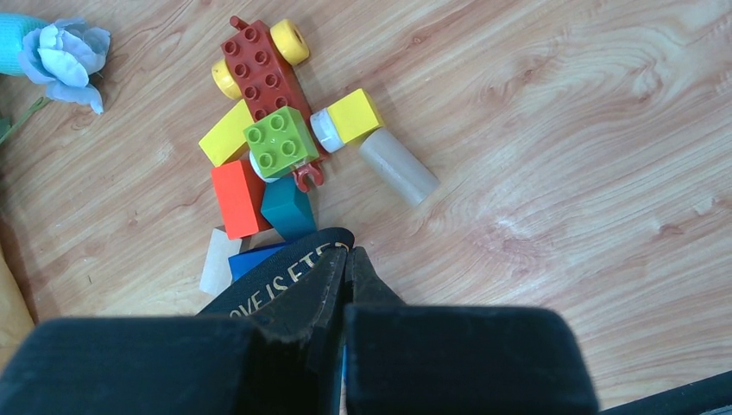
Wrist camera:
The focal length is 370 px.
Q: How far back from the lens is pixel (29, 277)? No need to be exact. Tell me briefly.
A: Along the camera's viewing axis, pixel (29, 277) is 34cm out.
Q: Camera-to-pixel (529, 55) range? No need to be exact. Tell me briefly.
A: In camera coordinates, pixel (529, 55) has a depth of 22cm.
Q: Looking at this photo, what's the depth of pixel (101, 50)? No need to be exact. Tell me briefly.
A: From the viewpoint of this photo, pixel (101, 50) is 28cm away.
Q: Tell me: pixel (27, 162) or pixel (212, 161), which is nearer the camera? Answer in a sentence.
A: Of pixel (27, 162) and pixel (212, 161), the lower depth value goes to pixel (212, 161).
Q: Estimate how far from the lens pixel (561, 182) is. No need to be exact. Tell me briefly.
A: The z-distance from the camera to pixel (561, 182) is 22cm.
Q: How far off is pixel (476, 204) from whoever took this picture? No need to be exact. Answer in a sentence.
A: From the look of it, pixel (476, 204) is 23cm from the camera.
